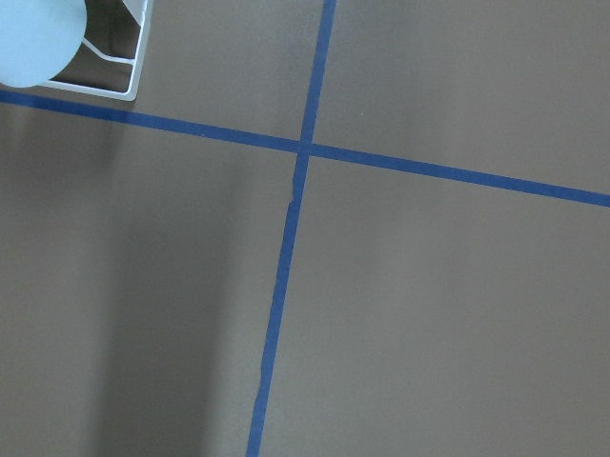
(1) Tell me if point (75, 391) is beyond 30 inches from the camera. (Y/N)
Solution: N
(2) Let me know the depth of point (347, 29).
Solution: Estimated at 14.1 inches.
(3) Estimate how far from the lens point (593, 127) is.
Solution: About 14.4 inches from the camera.
